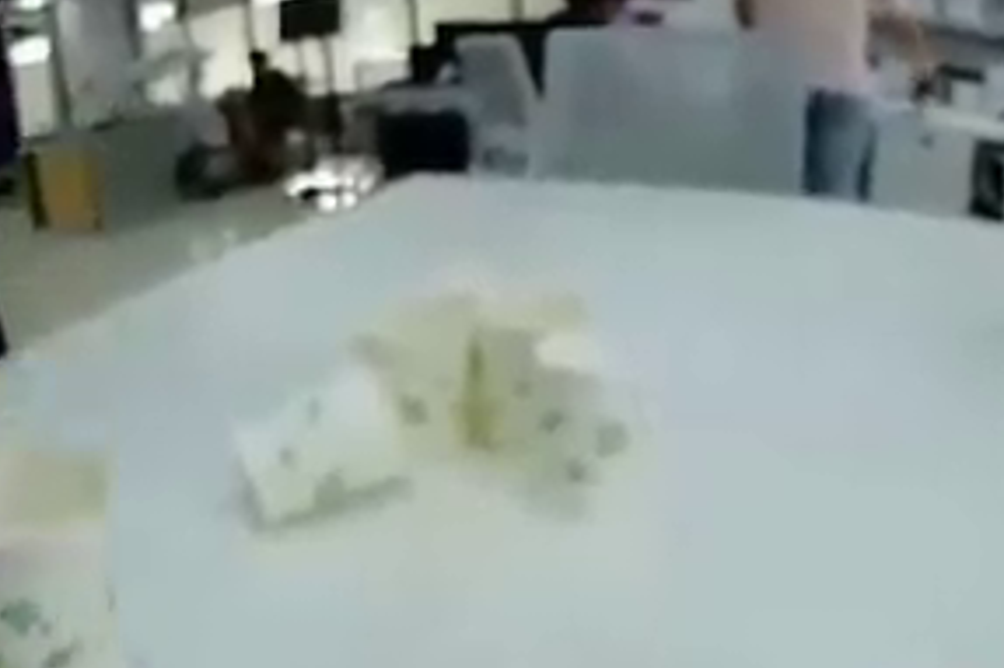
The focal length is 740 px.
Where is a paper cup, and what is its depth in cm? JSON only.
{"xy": [334, 449], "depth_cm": 37.2}
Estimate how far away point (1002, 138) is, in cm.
200.7
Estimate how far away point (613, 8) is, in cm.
273.2
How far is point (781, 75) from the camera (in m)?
1.00
